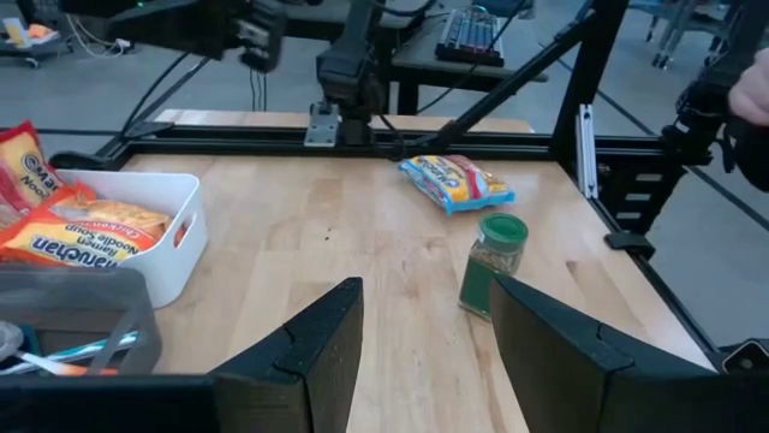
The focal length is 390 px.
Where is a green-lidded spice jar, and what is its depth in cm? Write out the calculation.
Location: (502, 230)
Endpoints: (469, 256), (514, 272)
Apparent size = sqrt((514 - 469)^2 + (272 - 256)^2) = 48 px
Real size: about 4.4 cm
Depth = focal length * real size / apparent size = 390 * 4.4 / 48 = 35.8 cm
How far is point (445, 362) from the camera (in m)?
0.365
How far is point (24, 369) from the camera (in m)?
0.320
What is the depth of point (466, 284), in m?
0.395
